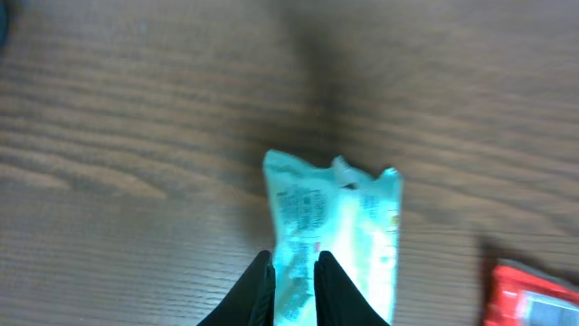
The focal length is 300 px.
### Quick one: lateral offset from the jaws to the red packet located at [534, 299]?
Right: 12.9 cm.

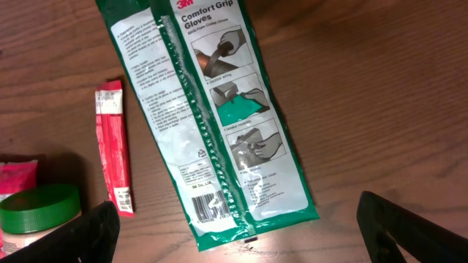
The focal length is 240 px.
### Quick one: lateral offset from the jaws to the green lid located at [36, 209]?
Left: 18.5 cm.

